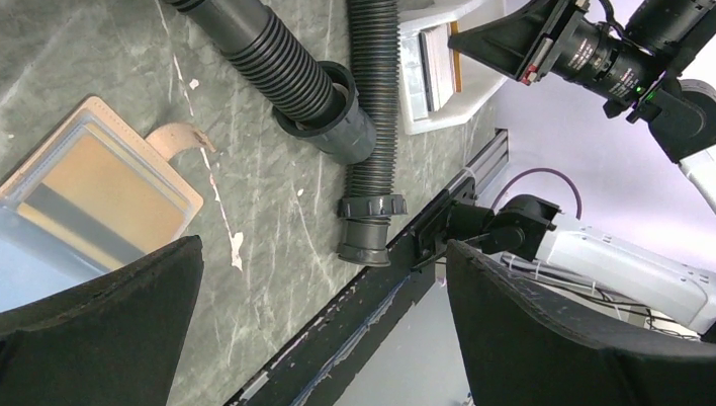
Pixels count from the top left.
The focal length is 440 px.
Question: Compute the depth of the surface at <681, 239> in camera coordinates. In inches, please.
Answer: Looks like 30.3 in.

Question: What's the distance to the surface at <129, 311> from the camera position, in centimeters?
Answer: Roughly 9.7 cm from the viewpoint.

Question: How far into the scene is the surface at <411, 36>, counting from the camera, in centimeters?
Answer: It's roughly 44.0 cm from the lens.

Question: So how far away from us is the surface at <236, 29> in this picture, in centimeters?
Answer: About 26.9 cm from the camera.

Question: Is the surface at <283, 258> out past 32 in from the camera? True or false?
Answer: false

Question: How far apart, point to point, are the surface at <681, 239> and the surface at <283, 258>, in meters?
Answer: Around 0.725 m, point to point.

